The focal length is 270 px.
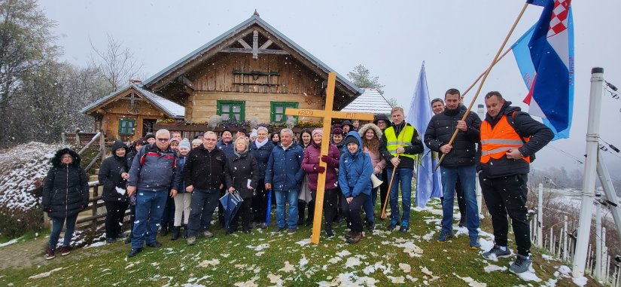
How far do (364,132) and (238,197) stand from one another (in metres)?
2.80

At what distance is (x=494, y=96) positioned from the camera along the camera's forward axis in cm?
357

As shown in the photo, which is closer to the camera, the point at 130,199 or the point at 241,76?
the point at 130,199

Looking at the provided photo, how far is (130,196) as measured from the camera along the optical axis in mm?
5402

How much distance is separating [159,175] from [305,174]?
273cm

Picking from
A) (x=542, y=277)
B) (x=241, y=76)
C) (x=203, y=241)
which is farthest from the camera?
(x=241, y=76)

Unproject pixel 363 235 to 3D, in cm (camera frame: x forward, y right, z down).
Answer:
(471, 91, 159)

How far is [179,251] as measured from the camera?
474 centimetres

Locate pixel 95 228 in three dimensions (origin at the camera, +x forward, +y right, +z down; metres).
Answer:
(7.18, -5.67, 2.25)

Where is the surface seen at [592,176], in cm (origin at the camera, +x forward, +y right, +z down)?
(349, 363, 43)

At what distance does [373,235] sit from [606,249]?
16.6ft

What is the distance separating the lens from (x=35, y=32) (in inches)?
845

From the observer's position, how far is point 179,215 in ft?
18.1

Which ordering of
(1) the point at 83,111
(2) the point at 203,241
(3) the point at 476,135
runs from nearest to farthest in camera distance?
(3) the point at 476,135 < (2) the point at 203,241 < (1) the point at 83,111

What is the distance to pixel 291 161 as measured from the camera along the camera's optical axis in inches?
210

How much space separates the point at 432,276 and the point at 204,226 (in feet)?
13.8

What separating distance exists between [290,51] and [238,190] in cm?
590

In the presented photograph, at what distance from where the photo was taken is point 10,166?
10523 mm

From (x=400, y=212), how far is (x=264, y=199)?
306 cm

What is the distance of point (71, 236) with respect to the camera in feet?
18.3

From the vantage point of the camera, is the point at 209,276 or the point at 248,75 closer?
the point at 209,276

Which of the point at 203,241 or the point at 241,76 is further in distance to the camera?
the point at 241,76

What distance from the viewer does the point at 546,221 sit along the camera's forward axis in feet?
53.4
